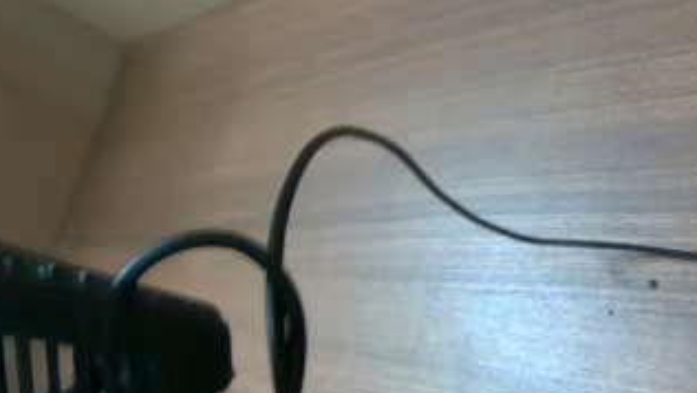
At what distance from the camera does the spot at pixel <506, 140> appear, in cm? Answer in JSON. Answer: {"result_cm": 44.9}
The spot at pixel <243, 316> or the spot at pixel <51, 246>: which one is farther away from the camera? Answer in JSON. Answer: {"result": "spot at pixel <51, 246>"}
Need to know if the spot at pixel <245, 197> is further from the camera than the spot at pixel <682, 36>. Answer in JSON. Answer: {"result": true}
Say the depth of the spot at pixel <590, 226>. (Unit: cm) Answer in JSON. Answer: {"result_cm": 38.3}
